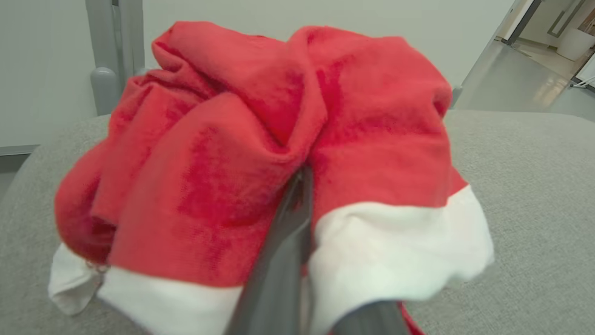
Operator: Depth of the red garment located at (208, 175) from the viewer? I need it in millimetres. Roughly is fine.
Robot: Estimated at 83 millimetres.
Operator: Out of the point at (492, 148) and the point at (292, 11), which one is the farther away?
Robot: The point at (292, 11) lies farther out.
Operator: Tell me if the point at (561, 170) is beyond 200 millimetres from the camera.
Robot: Yes.
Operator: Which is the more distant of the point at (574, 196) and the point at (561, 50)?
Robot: Looks like the point at (561, 50).
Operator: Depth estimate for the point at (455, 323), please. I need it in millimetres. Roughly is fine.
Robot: Approximately 176 millimetres.
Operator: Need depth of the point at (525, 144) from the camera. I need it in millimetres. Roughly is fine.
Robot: 384 millimetres or so.
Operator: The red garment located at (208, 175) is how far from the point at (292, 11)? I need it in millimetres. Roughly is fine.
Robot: roughly 580 millimetres
